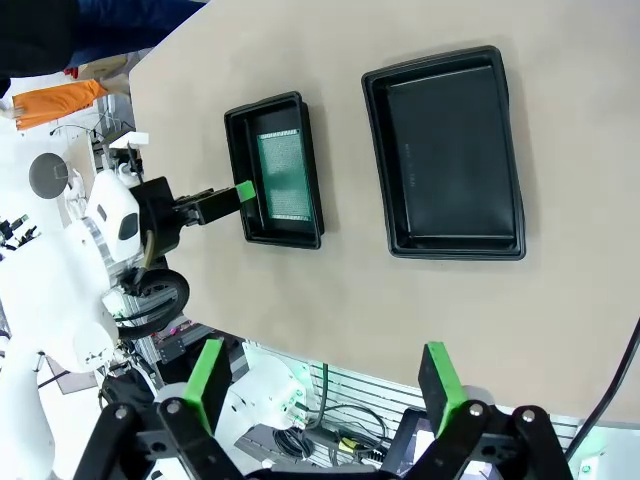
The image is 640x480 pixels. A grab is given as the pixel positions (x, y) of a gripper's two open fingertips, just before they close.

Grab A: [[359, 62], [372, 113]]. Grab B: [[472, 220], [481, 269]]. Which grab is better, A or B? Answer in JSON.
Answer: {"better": "B", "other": "finger_hits_object"}

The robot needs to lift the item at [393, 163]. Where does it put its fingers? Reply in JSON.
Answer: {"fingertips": [[370, 165], [417, 160]]}

